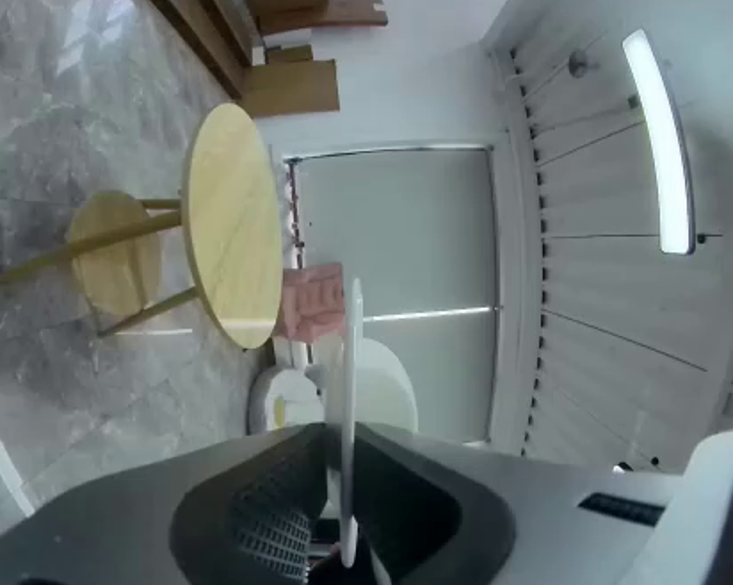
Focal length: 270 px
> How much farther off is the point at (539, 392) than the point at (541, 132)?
about 0.39 m
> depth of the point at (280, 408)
about 2.16 m
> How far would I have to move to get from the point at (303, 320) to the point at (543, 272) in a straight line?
about 2.34 m
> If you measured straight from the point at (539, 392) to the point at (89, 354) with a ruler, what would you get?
about 3.45 m
